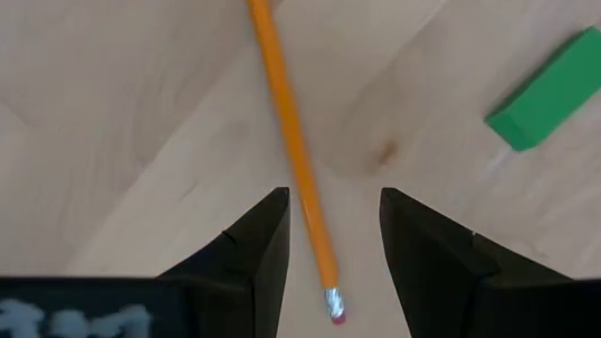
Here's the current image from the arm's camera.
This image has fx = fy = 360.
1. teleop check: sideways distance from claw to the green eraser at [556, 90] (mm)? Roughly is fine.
right by 88 mm
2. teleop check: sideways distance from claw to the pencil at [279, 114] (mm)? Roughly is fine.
left by 18 mm
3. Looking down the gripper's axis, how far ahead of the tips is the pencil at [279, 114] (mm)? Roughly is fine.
roughly 49 mm
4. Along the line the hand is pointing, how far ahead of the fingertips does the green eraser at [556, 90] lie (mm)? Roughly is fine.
roughly 39 mm
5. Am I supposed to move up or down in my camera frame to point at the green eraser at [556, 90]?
up
